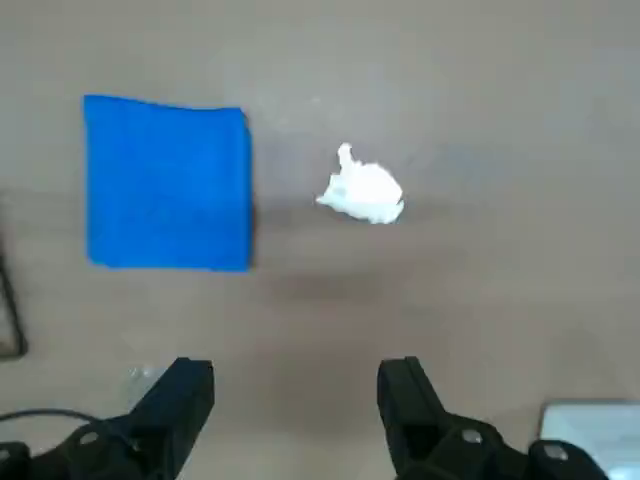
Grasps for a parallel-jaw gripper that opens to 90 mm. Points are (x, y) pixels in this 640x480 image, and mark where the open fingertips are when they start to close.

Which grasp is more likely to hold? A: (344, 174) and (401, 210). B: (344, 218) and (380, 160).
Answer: B

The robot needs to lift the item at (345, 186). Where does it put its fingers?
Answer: [[342, 218], [385, 164]]

